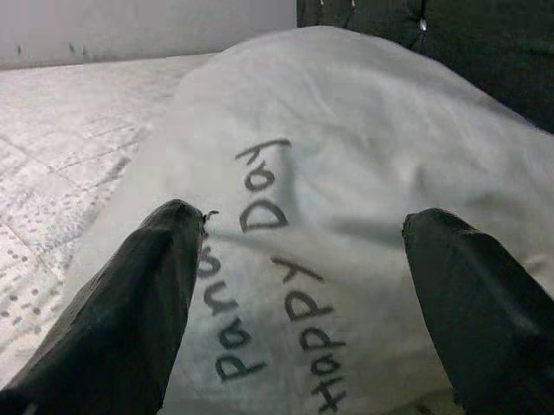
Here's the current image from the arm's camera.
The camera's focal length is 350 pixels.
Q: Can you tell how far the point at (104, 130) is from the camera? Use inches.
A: 27.2 inches
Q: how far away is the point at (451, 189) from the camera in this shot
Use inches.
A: 6.4 inches
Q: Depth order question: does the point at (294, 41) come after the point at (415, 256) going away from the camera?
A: yes
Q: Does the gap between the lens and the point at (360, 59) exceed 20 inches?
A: no
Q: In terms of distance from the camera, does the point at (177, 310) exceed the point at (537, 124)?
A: no
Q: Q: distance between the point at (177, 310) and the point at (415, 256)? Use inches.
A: 2.5 inches
